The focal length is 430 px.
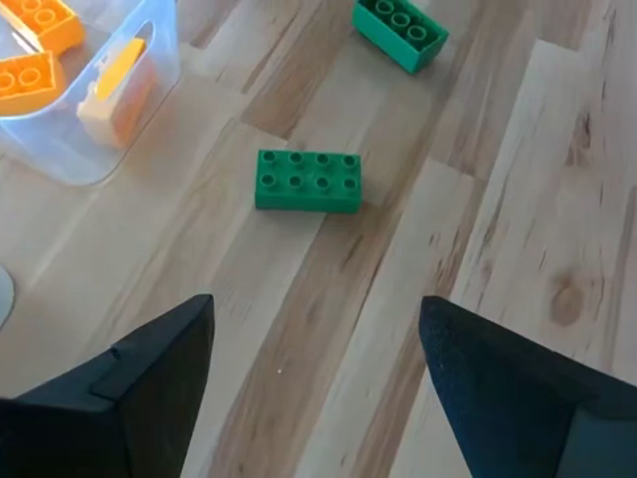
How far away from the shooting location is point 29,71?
26.3 centimetres

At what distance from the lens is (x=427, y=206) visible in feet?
0.933

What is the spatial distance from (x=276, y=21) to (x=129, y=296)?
9.25 inches

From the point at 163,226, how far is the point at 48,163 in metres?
0.074

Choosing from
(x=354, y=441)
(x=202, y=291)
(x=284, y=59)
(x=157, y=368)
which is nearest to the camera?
(x=157, y=368)

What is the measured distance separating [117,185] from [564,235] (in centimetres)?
28.9

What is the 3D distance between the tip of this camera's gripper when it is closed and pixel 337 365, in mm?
142

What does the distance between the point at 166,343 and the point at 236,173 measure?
216 millimetres

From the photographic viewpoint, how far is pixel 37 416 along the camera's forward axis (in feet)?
0.127

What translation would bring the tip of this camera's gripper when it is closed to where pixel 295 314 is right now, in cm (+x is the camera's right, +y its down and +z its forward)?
(-1.6, 2.4, 14.0)

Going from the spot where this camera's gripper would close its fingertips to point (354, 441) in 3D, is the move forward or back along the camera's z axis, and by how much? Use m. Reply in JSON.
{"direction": "forward", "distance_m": 0.119}

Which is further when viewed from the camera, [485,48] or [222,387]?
[485,48]

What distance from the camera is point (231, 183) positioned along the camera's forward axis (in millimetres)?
277

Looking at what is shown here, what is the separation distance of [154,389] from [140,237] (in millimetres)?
210

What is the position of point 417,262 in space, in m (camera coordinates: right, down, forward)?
(0.060, 0.014, 0.269)

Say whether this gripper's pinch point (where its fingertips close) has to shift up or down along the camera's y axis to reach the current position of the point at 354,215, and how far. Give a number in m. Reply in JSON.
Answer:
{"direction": "up", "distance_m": 0.035}

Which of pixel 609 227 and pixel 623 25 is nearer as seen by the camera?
pixel 609 227

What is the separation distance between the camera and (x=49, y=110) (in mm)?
190

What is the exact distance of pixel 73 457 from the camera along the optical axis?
0.045 meters

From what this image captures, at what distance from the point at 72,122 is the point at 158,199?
0.236 ft

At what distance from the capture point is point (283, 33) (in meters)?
0.329

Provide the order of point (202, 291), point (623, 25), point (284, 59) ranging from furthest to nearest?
point (623, 25)
point (284, 59)
point (202, 291)

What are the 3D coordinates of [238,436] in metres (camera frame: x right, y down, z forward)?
(-0.043, 0.105, 0.224)

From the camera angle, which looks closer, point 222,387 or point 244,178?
point 222,387

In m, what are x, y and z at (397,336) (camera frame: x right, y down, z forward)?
(0.045, 0.056, 0.251)

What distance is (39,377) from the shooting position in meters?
0.222

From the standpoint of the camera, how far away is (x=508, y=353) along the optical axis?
0.077 metres
